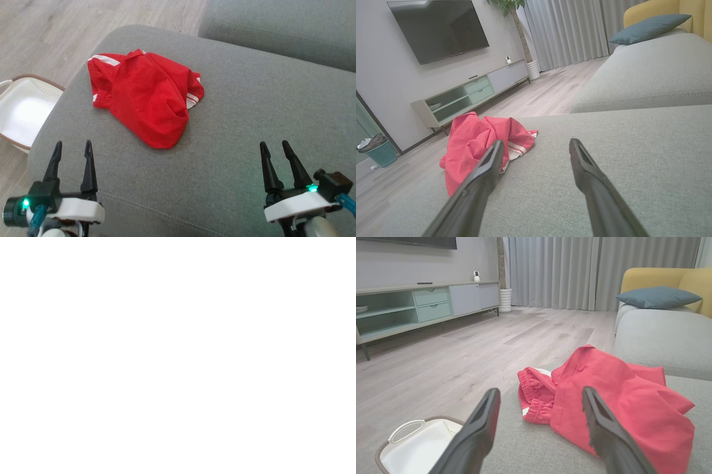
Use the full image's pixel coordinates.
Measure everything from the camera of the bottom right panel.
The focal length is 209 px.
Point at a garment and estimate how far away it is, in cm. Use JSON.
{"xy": [629, 405], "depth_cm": 27.8}
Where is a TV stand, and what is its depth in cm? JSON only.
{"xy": [407, 309], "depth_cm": 180.2}
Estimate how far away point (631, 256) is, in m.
3.188
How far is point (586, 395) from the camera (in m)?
0.098
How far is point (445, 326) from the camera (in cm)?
256.3
